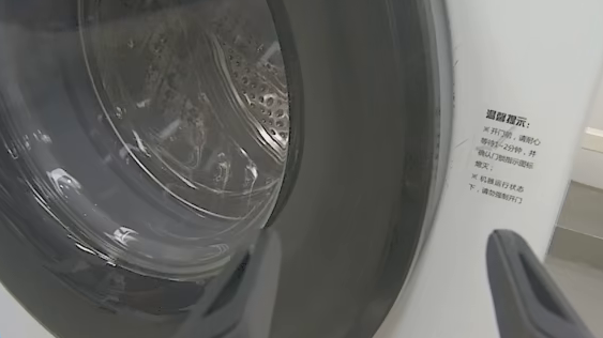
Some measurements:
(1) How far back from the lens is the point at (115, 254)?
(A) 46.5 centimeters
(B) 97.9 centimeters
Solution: A
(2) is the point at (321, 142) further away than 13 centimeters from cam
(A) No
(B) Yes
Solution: B
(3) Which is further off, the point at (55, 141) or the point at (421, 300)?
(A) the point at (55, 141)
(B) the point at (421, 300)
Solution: A
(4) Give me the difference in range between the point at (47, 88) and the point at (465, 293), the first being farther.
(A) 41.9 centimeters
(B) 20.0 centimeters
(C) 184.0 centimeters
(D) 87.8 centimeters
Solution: B
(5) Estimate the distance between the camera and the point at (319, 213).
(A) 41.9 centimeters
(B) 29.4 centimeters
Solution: B
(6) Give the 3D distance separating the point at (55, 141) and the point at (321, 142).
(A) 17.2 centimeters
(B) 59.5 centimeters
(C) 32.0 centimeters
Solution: C
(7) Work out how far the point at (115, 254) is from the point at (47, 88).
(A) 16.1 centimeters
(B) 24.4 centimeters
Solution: A
